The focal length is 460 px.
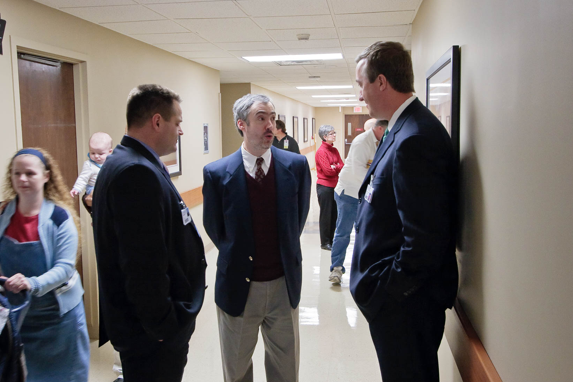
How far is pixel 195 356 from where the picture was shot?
11.8 feet

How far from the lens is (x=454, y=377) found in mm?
2236

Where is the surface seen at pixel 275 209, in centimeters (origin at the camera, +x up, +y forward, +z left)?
(-9, 226, 5)

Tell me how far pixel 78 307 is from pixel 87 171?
154 centimetres

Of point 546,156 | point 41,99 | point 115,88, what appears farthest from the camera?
point 115,88

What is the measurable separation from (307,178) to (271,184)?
253 mm

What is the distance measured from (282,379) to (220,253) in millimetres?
707

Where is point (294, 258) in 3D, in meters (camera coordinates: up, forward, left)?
(-0.33, 2.27, -0.04)

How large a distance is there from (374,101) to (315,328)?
8.97 ft

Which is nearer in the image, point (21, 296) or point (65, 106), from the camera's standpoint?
point (21, 296)

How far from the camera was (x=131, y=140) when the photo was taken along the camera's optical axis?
68.5 inches

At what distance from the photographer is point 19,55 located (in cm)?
330

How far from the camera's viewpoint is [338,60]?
6.69 m

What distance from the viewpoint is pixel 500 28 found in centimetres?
141

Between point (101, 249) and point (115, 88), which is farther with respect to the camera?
point (115, 88)

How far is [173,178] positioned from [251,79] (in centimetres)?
365

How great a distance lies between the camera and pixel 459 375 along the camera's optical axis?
2.08m

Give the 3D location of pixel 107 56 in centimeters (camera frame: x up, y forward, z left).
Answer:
(127, 434, 169)

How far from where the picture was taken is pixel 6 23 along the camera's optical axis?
3039 millimetres

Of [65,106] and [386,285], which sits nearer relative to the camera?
[386,285]

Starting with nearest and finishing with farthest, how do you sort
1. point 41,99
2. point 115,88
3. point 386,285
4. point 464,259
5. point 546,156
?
point 546,156
point 386,285
point 464,259
point 41,99
point 115,88

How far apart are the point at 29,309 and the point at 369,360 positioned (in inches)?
94.4

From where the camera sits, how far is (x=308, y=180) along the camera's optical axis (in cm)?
251
